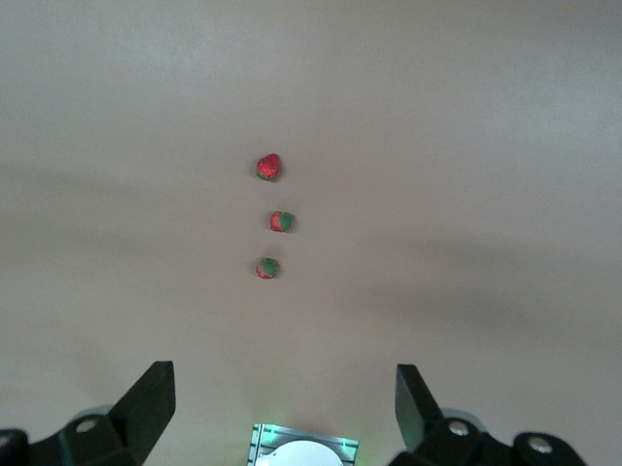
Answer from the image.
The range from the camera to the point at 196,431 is 69.8 centimeters.
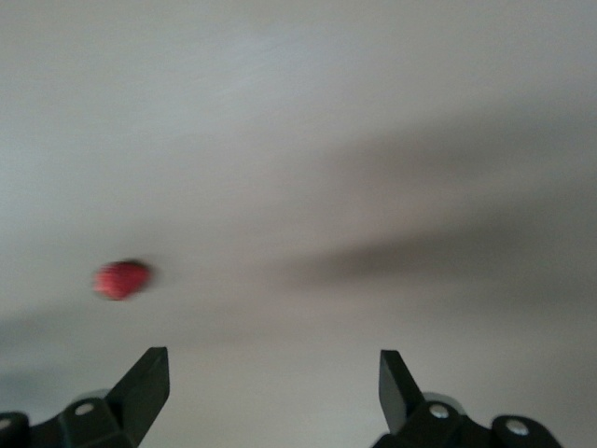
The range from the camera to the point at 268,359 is 31.6 centimeters.
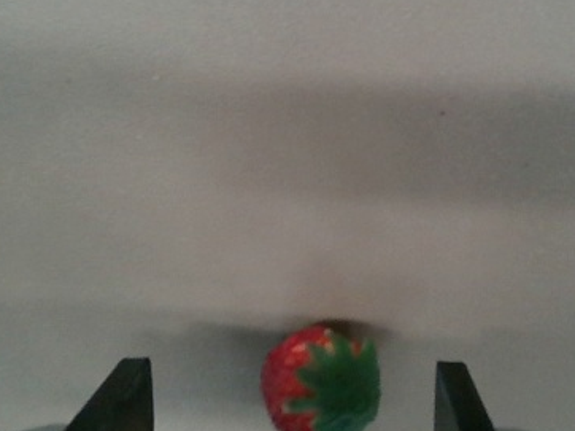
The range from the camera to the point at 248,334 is 18.5 centimeters.
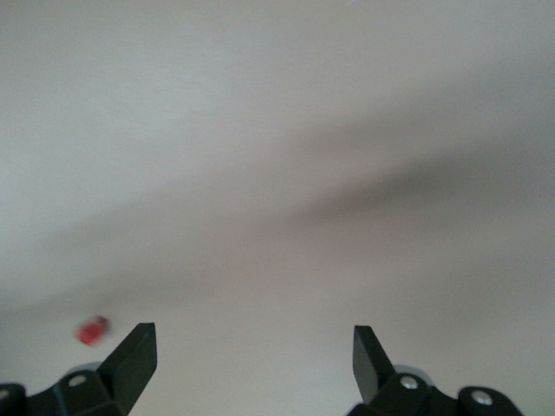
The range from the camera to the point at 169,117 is 36.9 centimeters.
